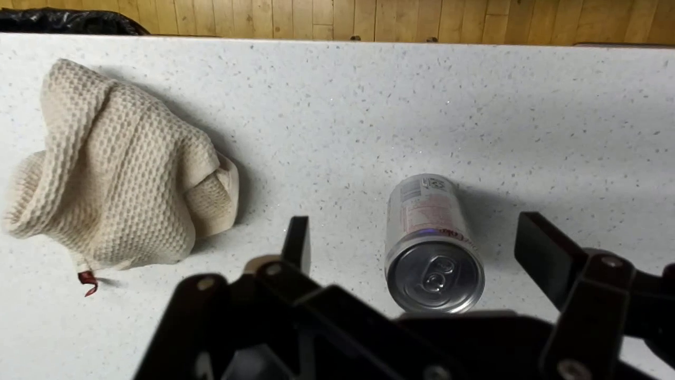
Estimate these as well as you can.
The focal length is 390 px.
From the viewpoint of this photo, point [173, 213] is 0.286 meters away.
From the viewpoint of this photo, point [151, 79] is 0.304 meters away.
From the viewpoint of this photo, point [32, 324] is 0.421 meters away.
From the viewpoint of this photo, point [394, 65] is 0.278 meters away.
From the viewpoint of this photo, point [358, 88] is 0.287 meters away.
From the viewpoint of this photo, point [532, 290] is 0.331 meters away.
